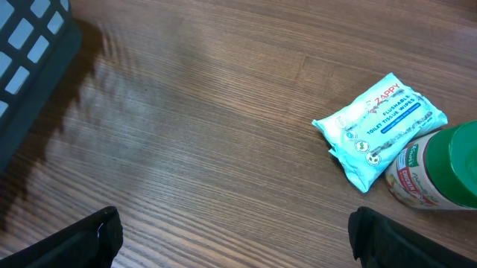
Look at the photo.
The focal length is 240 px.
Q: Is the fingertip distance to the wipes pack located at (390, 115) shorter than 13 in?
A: Yep
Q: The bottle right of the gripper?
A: Yep
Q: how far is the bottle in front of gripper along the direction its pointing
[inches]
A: 3.4
